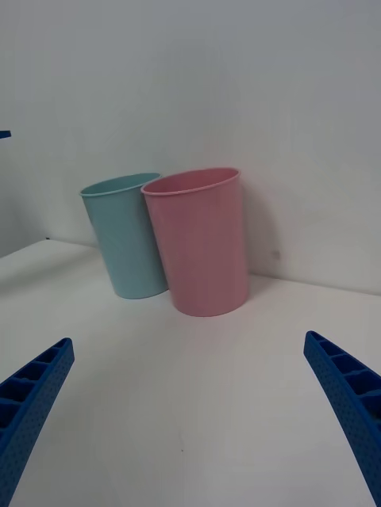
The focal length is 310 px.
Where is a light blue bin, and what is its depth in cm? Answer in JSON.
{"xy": [126, 235], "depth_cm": 57.1}
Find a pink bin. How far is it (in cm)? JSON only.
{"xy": [204, 242], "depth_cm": 47.3}
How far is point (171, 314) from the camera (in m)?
0.565
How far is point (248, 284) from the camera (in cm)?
59.3
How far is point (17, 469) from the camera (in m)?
0.097
